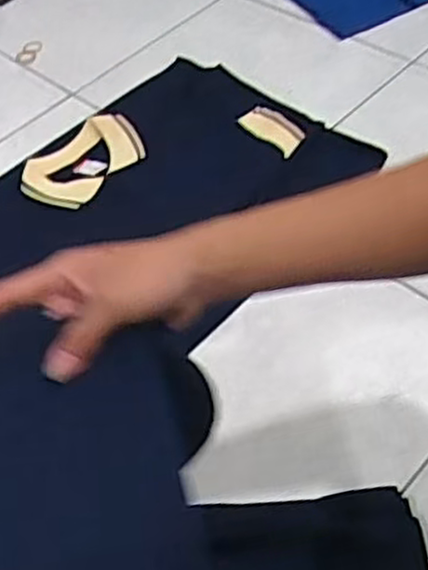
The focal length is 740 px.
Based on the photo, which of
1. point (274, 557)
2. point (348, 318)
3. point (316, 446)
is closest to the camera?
point (274, 557)

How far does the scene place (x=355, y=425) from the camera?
0.794 m

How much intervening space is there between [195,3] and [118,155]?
0.501 meters

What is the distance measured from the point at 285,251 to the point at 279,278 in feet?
0.063

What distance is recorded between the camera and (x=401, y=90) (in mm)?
1079

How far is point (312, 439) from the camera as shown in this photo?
2.589ft

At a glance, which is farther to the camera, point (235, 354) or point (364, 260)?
point (235, 354)

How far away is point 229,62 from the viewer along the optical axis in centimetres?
114.2

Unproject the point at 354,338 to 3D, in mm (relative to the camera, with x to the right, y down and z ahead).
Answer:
(159, 60, 853)

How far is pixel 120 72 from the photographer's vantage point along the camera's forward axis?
1162 mm

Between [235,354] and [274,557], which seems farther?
[235,354]

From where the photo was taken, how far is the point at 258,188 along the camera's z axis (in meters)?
1.029

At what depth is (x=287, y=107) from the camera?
1073 millimetres

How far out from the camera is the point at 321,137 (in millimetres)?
1023

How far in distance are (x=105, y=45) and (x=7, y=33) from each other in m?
0.180

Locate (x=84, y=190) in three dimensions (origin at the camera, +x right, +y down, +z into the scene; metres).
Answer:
(-0.184, -0.134, 1.038)

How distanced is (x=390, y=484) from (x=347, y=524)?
2.58 inches

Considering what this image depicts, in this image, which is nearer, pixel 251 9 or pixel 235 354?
pixel 235 354

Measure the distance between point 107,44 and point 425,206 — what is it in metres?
1.002

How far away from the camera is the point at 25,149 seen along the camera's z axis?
1150 millimetres

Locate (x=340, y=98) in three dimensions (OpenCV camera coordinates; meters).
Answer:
(0.182, -0.271, 1.073)

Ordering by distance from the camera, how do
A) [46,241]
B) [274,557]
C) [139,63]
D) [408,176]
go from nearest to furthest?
[408,176] → [274,557] → [46,241] → [139,63]

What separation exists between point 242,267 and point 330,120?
2.014 feet
